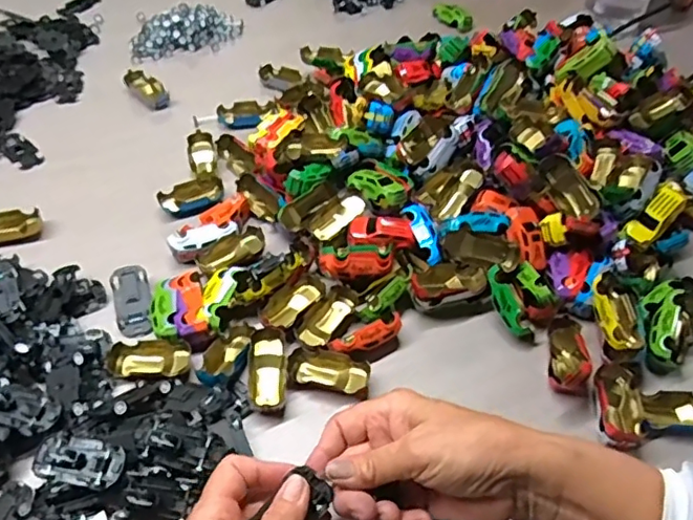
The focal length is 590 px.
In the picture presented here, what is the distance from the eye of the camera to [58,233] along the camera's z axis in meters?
0.570

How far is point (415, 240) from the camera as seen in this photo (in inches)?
20.81

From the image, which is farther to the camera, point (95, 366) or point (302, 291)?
point (302, 291)

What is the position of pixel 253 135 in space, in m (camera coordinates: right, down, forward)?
(-0.099, -0.130, 0.637)

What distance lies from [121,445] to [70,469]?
0.111 feet

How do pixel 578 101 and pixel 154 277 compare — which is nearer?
pixel 154 277

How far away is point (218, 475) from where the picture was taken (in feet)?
1.121

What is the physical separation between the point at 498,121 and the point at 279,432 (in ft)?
1.272

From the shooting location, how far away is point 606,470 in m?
0.320

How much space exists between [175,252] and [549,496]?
1.197ft

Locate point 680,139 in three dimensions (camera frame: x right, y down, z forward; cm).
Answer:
(34.7, -12.3, 62.8)

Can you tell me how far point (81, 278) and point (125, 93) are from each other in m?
0.291

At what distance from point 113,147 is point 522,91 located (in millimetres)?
441

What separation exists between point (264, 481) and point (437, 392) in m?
0.179

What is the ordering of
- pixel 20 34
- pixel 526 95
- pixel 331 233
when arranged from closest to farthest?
pixel 331 233, pixel 526 95, pixel 20 34

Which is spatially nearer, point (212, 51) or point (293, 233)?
point (293, 233)

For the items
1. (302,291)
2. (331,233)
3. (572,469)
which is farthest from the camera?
(331,233)

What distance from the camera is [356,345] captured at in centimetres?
46.6

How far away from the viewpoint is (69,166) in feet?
2.080

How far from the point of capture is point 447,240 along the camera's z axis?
1.729 ft

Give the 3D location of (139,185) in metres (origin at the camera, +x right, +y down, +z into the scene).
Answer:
(-0.212, -0.076, 0.614)

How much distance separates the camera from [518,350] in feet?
1.613

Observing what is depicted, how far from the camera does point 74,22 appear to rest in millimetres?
794
